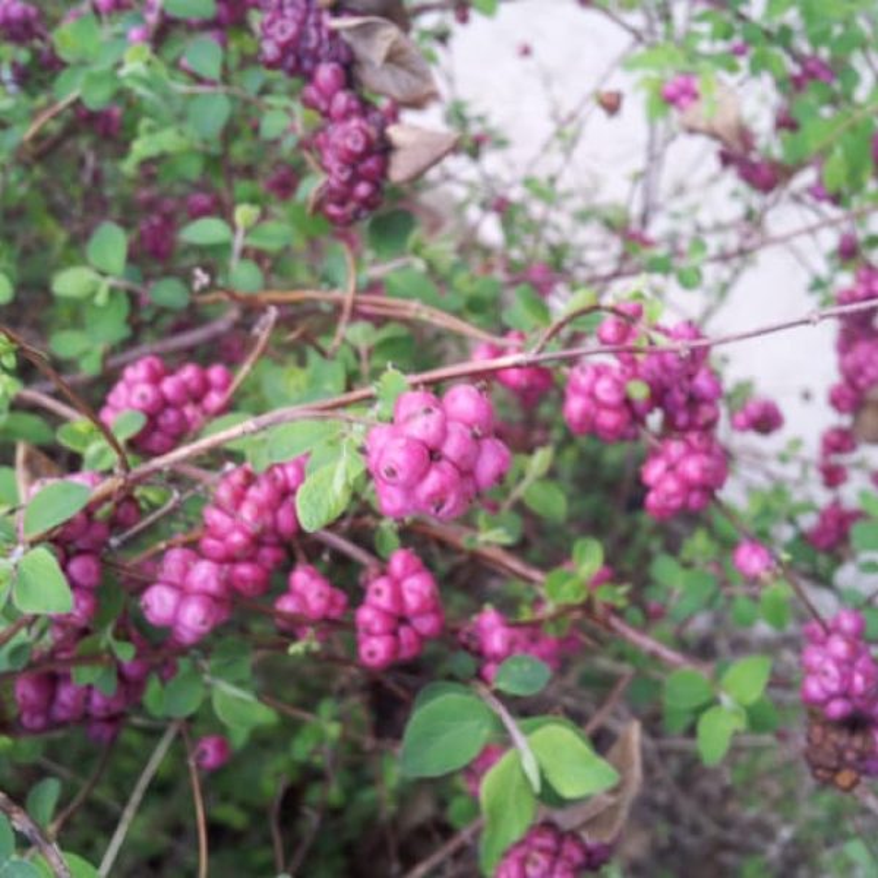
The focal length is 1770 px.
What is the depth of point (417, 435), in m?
0.279
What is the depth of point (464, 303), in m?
0.446
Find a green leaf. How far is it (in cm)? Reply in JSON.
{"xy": [504, 808], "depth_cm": 33.3}
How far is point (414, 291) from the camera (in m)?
0.413
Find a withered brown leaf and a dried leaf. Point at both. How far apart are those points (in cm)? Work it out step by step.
Withered brown leaf: pixel (388, 60), depth ≈ 38.2 cm
Dried leaf: pixel (612, 801), depth ≈ 36.4 cm
Offset across the image ≈ 16.3 cm
Depth offset = 38.2 − 36.4 = 1.8 cm
Straight-line distance = √(offset across the image² + depth offset²) = √(16.3² + 1.8²) = 16.4 cm
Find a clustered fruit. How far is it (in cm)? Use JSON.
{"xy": [647, 394], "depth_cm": 35.3}
